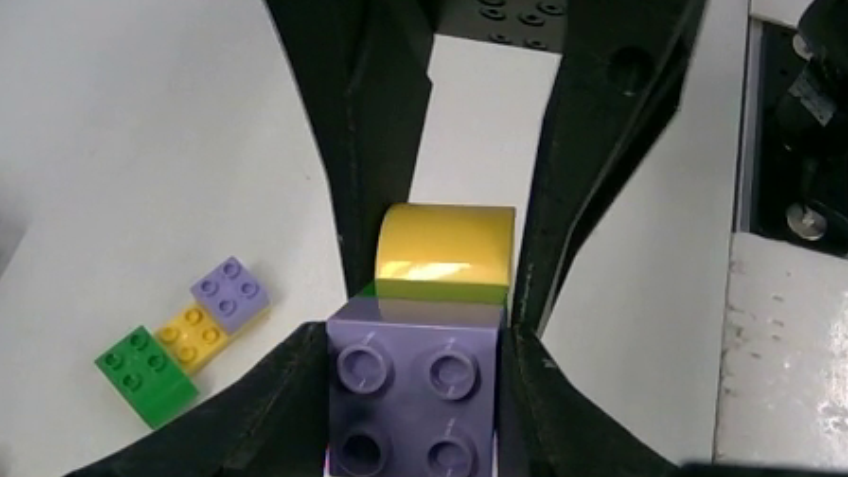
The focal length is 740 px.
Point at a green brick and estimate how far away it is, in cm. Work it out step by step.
Position in the image: (139, 370)
Opposite edges: (125, 397), (169, 358)
Apparent span = sqrt((169 - 125)^2 + (397 - 358)^2) = 59 px
Real span: about 3.0 cm
Depth = focal length * real span / apparent span = 740 * 3.0 / 59 = 37.6 cm
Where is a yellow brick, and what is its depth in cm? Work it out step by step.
Position in the image: (194, 337)
Opposite edges: (176, 318), (211, 358)
Apparent span = sqrt((211 - 176)^2 + (358 - 318)^2) = 53 px
Real span: about 3.2 cm
Depth = focal length * real span / apparent span = 740 * 3.2 / 53 = 44.7 cm
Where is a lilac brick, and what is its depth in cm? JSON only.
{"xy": [411, 362], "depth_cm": 13.3}
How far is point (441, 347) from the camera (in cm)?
13.1
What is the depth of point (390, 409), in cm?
13.5
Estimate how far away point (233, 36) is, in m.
0.535
